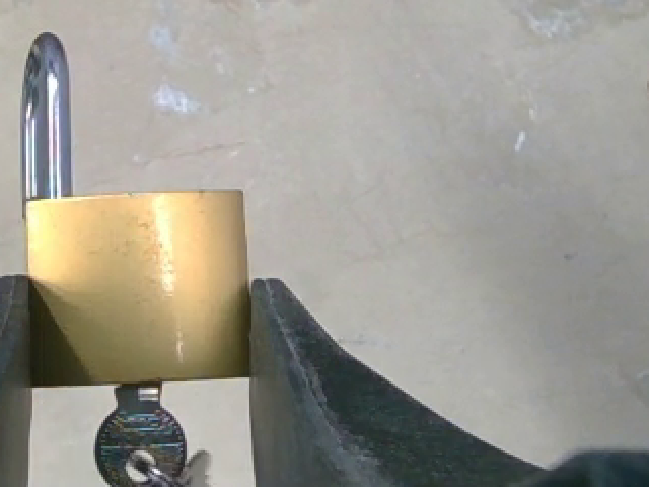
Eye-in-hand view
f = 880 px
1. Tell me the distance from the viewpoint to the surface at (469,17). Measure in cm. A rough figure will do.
42 centimeters
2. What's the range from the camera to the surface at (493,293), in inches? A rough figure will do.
15 inches
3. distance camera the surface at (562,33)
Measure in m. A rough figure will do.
0.41 meters
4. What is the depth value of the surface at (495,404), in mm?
368 millimeters
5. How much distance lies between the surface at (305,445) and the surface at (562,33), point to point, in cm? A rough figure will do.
36 centimeters
